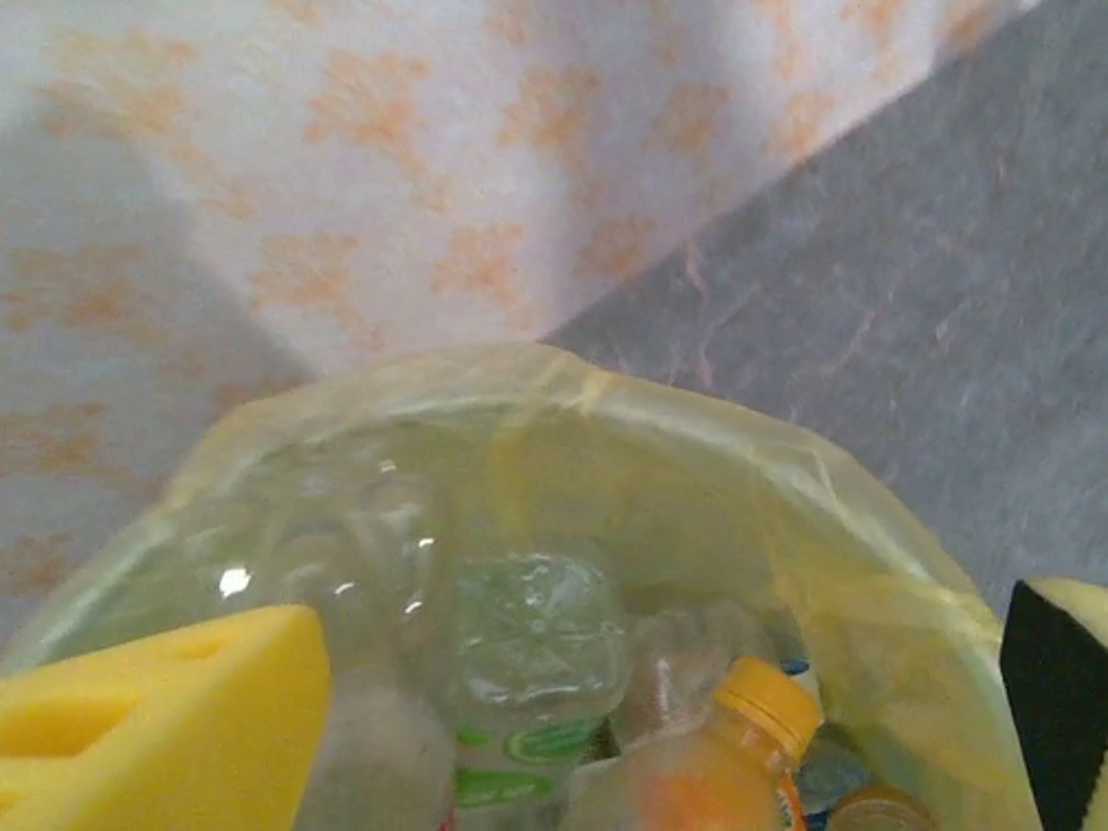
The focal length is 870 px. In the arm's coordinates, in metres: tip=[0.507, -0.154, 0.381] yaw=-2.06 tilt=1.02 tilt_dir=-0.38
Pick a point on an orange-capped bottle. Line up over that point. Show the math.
Orange-capped bottle: at (730, 748)
Where the gripper would land: (784, 758)
Offset right in the image ≈ -0.014 m
Offset up in the image ≈ 0.003 m
Image right, in the arm's axes = (cos(yaw), sin(yaw)) = (cos(-2.06), sin(-2.06)) = (-0.470, -0.883)
Image up, in the arm's axes = (-sin(yaw), cos(yaw)) = (0.883, -0.470)
Move = offset right × image right + offset up × image up = -0.014 × (-0.470, -0.883) + 0.003 × (0.883, -0.470) = (0.009, 0.011) m
New position = tip + move = (0.507, -0.154) + (0.009, 0.011) = (0.516, -0.143) m
Length of the move = √(0.009² + 0.011²) = 0.014 m
Lined up already (within 0.02 m)? 0.014 < 0.02, so yes
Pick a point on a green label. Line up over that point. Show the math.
Green label: at (550, 741)
Where the gripper would land: (784, 758)
Offset right in the image ≈ -0.075 m
Offset up in the image ≈ 0.007 m
Image right, in the arm's axes = (cos(yaw), sin(yaw)) = (cos(-2.06), sin(-2.06)) = (-0.470, -0.883)
Image up, in the arm's axes = (-sin(yaw), cos(yaw)) = (0.883, -0.470)
Move = offset right × image right + offset up × image up = -0.075 × (-0.470, -0.883) + 0.007 × (0.883, -0.470) = (0.041, 0.063) m
New position = tip + move = (0.507, -0.154) + (0.041, 0.063) = (0.548, -0.091) m
Length of the move = √(0.041² + 0.063²) = 0.075 m
Lined up already (within 0.02 m)? 0.075 ≥ 0.02, so no
